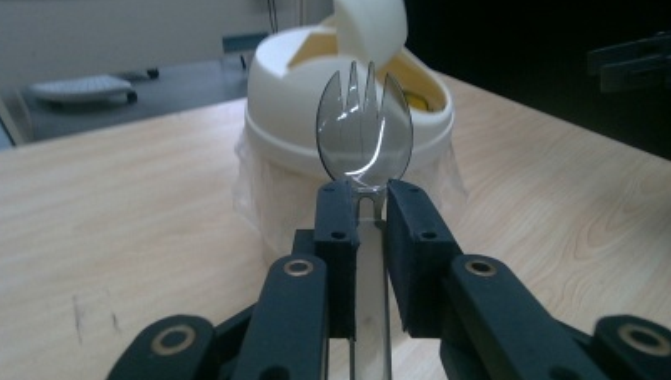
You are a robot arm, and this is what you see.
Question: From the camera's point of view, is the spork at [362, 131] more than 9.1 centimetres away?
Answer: yes

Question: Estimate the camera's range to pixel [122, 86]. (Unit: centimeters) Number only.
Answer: 180.2

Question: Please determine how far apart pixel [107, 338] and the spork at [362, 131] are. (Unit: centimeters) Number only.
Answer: 21.8

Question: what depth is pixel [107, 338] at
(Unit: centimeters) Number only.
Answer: 23.6

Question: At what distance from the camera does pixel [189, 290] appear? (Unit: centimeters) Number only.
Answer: 27.2

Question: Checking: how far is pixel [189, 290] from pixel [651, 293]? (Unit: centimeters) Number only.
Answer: 37.5

